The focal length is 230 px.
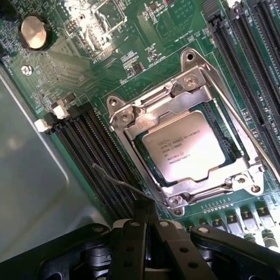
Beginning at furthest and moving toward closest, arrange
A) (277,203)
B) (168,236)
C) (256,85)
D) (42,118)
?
1. (42,118)
2. (277,203)
3. (256,85)
4. (168,236)

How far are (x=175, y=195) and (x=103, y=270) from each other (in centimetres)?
7.7

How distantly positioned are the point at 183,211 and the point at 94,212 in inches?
2.92

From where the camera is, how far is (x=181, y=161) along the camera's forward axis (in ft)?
0.494

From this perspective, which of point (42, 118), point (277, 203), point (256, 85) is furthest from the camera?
point (42, 118)

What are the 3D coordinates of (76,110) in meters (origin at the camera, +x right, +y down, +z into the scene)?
(-0.040, -0.019, 0.144)

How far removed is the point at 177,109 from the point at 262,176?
0.223 feet

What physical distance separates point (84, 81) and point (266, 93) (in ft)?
0.365

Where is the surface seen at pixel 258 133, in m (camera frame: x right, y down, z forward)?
(0.069, -0.004, 0.138)

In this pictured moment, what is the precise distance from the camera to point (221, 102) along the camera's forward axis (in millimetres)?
136

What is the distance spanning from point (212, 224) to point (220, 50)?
4.70 inches

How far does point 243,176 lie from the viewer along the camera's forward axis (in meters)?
0.145

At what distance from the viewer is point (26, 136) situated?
16.2cm

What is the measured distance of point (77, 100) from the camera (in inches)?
6.37

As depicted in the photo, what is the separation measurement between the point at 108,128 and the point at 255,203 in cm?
11.2

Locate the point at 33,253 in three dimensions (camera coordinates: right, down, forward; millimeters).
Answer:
(-39, 42, 82)

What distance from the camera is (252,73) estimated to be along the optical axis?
5.04 inches

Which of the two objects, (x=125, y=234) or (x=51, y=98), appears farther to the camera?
(x=51, y=98)

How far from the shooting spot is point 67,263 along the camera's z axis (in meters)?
0.085

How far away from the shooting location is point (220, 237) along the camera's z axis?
3.86 inches

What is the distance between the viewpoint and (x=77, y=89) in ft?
0.520

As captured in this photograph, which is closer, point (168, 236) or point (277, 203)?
point (168, 236)
